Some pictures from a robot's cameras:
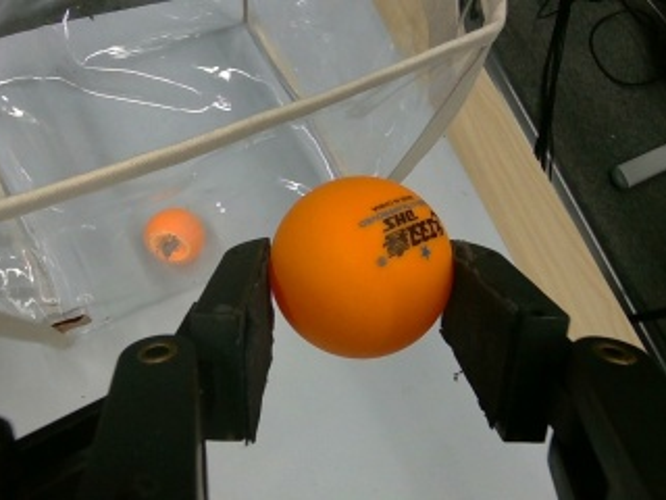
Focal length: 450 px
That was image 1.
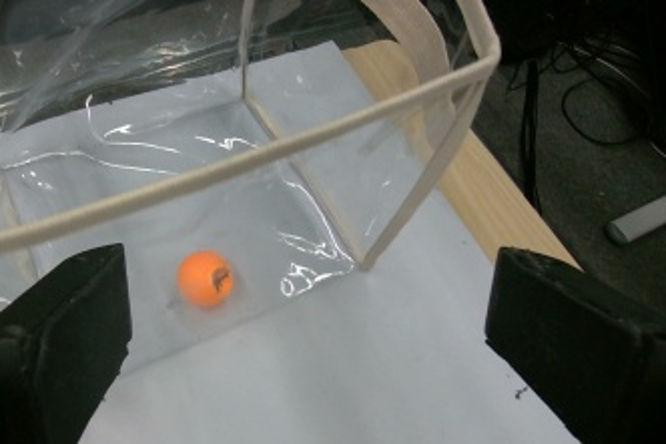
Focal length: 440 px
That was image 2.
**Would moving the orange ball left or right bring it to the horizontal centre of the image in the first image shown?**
Right.

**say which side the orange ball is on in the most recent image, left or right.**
Left.

